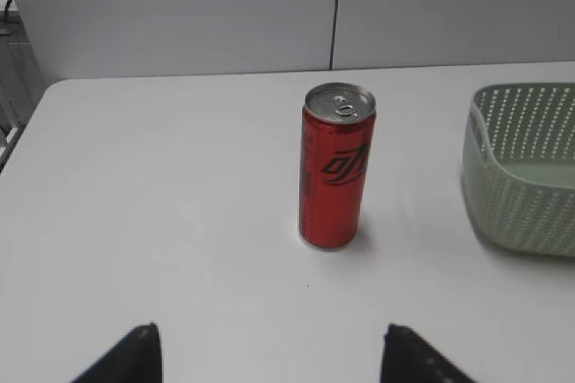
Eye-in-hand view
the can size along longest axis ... 14.5 cm
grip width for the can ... 5.3 cm
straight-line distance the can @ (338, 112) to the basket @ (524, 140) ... 24.6 cm
